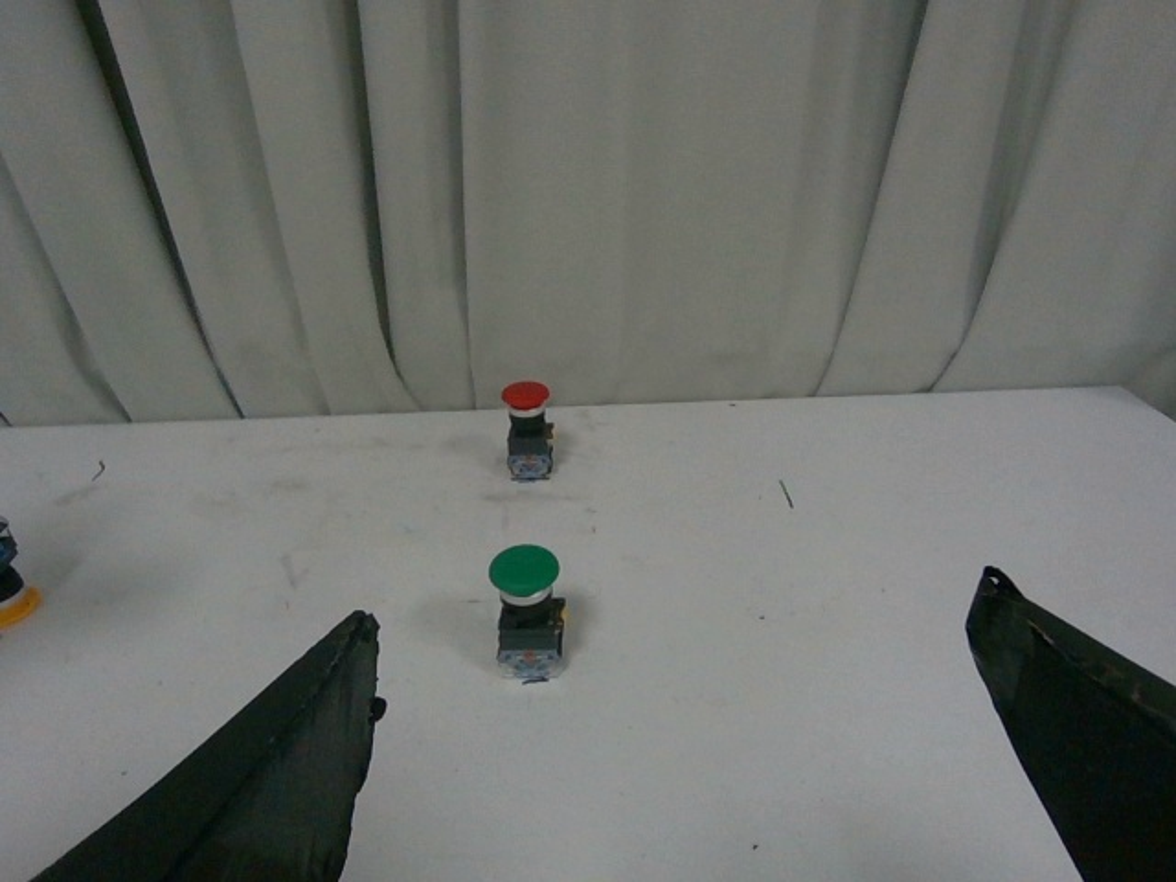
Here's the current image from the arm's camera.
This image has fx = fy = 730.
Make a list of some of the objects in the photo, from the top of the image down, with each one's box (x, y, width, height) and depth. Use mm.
1. red push button: [502, 380, 47, 32]; 574 mm
2. green push button: [489, 544, 70, 53]; 393 mm

